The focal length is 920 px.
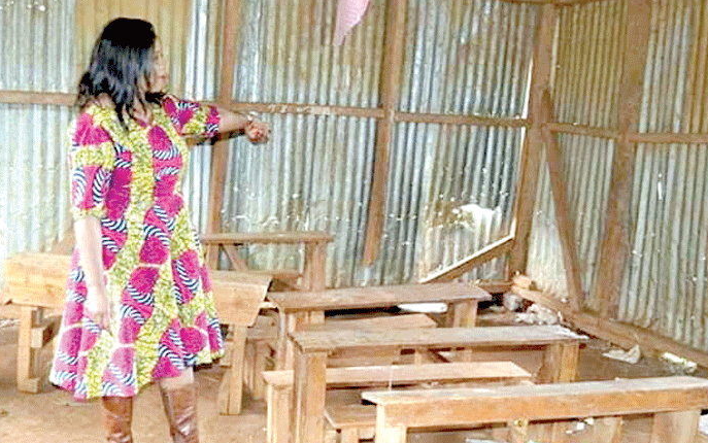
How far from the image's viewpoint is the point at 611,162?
23.3 feet

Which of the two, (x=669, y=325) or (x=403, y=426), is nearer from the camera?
(x=403, y=426)

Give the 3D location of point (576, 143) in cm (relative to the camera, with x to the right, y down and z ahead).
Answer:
(183, -64, 757)

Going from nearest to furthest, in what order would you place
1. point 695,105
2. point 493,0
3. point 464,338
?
point 464,338
point 695,105
point 493,0

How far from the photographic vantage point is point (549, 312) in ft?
25.3

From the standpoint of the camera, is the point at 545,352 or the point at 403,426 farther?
the point at 545,352

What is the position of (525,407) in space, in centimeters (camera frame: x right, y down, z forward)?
(57, 62, 308)

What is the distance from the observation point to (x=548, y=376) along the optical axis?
4.53 metres

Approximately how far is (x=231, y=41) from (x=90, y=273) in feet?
13.3

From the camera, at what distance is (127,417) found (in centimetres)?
359

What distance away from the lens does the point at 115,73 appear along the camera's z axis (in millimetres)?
3318

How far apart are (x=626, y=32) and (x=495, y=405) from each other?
185 inches

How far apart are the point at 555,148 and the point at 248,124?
456cm

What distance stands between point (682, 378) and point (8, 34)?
5.21m

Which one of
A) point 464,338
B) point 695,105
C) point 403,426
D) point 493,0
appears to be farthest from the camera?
point 493,0

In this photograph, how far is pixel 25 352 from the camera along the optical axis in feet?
17.0

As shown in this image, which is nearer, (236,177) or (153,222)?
(153,222)

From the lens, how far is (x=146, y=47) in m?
3.34

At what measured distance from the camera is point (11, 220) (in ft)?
22.3

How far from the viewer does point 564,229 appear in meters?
7.56

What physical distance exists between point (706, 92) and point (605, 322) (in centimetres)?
189

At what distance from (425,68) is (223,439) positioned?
403 cm

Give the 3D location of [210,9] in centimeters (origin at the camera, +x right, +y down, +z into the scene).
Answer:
(-110, -162, 702)
